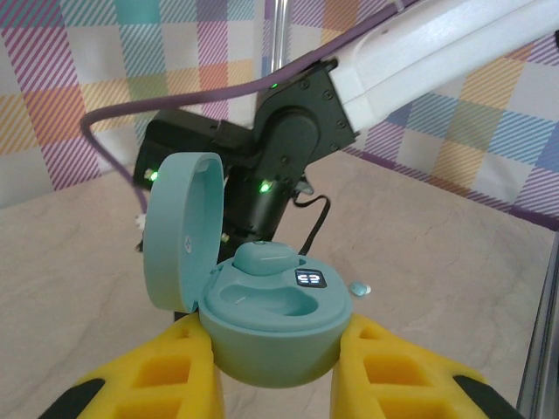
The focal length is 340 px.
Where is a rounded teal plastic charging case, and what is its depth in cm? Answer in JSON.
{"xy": [263, 287], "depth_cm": 9.2}
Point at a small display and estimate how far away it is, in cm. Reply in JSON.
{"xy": [311, 278], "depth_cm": 9.8}
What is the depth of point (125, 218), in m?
0.549
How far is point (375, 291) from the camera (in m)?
0.456
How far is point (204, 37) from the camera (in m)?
0.740
